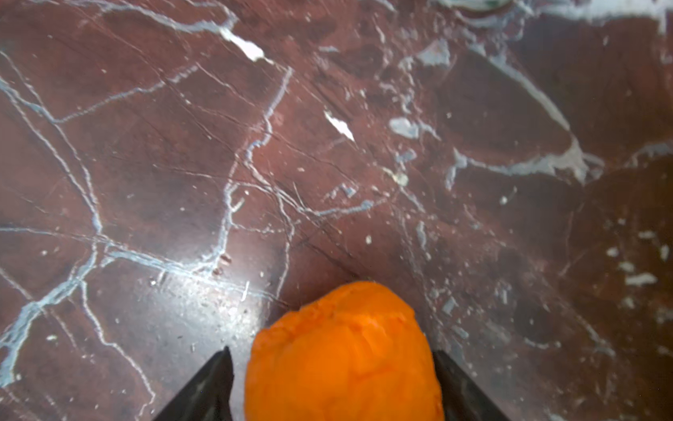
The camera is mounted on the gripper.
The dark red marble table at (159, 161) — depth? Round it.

5 inches

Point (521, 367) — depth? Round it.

5 inches

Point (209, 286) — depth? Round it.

5 inches

